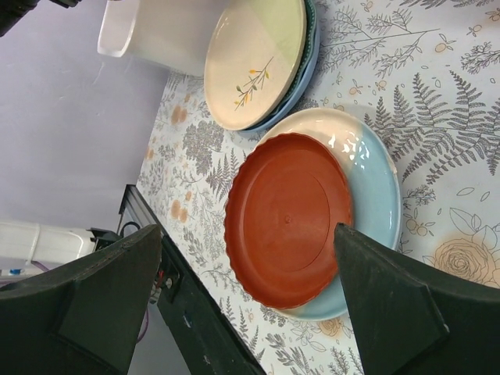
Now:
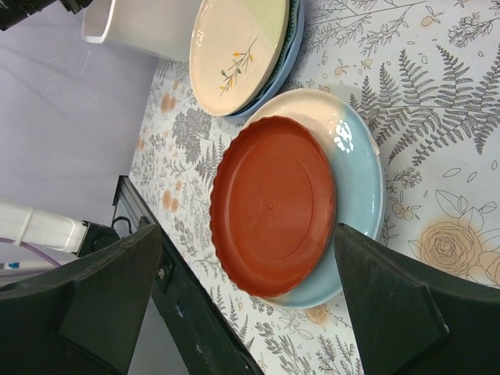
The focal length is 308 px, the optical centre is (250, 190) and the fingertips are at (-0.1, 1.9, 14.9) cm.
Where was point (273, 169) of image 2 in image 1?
[290, 184]
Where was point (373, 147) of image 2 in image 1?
[391, 165]
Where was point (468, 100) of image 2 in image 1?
[481, 123]
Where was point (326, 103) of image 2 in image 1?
[344, 122]
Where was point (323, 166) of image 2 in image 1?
[340, 182]
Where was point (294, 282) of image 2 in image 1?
[310, 294]
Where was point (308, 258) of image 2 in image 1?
[324, 271]
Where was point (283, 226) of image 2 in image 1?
[299, 239]
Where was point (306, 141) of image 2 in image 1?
[324, 157]
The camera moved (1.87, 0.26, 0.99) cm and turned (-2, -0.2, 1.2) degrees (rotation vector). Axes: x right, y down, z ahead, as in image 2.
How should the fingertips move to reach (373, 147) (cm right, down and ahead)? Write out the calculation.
Same point in image 1: (391, 165)
Lens distortion: small
Corrected for the turn = (391, 165) rotated by (2, 0.2, -1.2) degrees = (392, 151)
Disparity in x = 392 - 373 = 19 px
Pixels from centre = 392 - 250 = 142 px
Depth = (focal length * move right - pixels from centre * move ahead) / disparity = (308 * 1.87 - 142 * 0.99) / 19 = (575.96 - 140.58) / 19 = 435.38 / 19 = 22.9 cm
Right of the camera: about 9.3 cm
Down from the camera: about -3.3 cm
From the fingertips = (right, down, depth) - fingertips = (9.3, -3.3, 22.9) - (-0.1, 1.9, 14.9) = (9.4, -5.2, 8.0) cm
Between the fingers? no
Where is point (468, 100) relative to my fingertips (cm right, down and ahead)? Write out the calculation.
Same point in image 1: (481, 123)
Lens distortion: small
Corrected for the turn = (481, 123) rotated by (2, 0.2, -1.2) degrees = (483, 107)
Disparity in x = 483 - 468 = 15 px
Pixels from centre = 483 - 250 = 233 px
Depth = (focal length * move right - pixels from centre * move ahead) / disparity = (308 * 1.87 - 233 * 0.99) / 15 = (575.96 - 230.67) / 15 = 345.29 / 15 = 23.0 cm
Right of the camera: about 16.5 cm
Down from the camera: about -6.9 cm
From the fingertips = (right, down, depth) - fingertips = (16.5, -6.9, 23.0) - (-0.1, 1.9, 14.9) = (16.6, -8.8, 8.1) cm
Between the fingers? no
